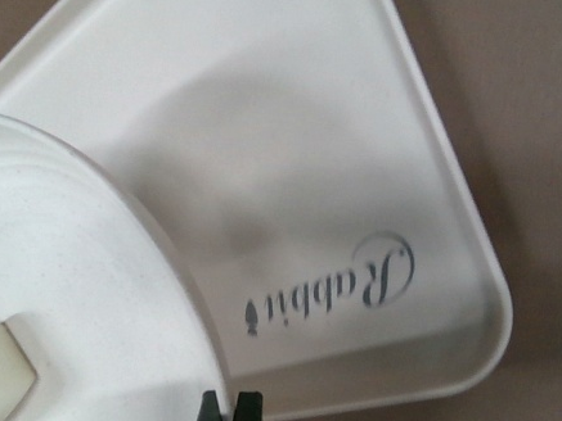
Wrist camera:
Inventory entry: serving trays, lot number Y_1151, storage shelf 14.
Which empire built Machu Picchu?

The Inca Empire

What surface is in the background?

It is a plain brownish surface.

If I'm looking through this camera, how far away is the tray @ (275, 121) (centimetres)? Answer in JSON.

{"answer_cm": 20.7}

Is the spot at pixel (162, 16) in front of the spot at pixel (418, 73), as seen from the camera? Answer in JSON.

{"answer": false}

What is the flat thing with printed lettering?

A white tray

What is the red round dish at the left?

The round dish is white, not red.

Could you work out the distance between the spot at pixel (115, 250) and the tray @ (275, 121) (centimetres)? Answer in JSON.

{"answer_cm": 8.3}

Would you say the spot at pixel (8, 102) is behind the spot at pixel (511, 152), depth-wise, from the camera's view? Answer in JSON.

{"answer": true}

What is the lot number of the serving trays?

The lot number of the serving trays is Y_1151.

